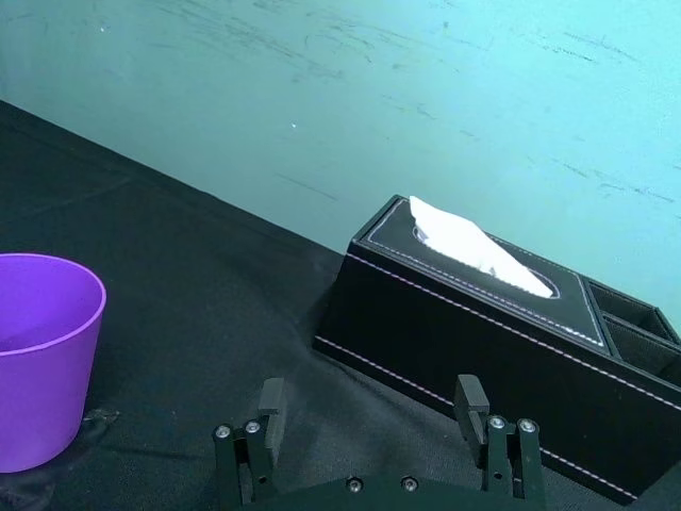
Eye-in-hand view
depth of the spot at pixel x=504, y=65: 553 mm.
the spot at pixel x=405, y=114 camera depth: 618 mm.
deeper object, the spot at pixel x=127, y=306 vs the spot at pixel x=552, y=259: The spot at pixel x=552, y=259.
the spot at pixel x=637, y=223 z-depth: 566 mm.
sensor-to-spot at pixel x=445, y=395 distance: 290 mm.
the spot at pixel x=637, y=223 → the spot at pixel x=504, y=65 length: 280 mm.
lens-to-spot at pixel x=363, y=482 distance: 118 mm.
